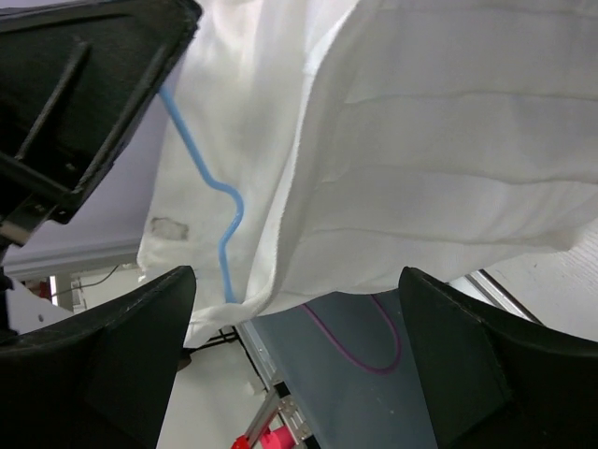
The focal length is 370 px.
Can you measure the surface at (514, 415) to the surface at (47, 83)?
The 3D distance between the surface at (514, 415) and the surface at (47, 83) comes to 0.162 m.

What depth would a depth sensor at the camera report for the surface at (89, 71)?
The distance from the camera to the surface at (89, 71) comes out to 0.125 m.

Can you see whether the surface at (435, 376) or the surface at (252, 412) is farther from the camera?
Depth comparison of the surface at (435, 376) and the surface at (252, 412): the farther is the surface at (252, 412).

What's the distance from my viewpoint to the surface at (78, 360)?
Looking through the camera, the surface at (78, 360) is about 0.071 m away.

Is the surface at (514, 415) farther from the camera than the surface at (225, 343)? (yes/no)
No.

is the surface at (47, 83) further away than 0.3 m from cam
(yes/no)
No.

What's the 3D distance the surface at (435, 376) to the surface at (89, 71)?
A string stretched from the surface at (435, 376) to the surface at (89, 71) would measure 0.150 m.

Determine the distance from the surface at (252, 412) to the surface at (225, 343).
Going straight from the surface at (252, 412) to the surface at (225, 343) covers 0.479 m.

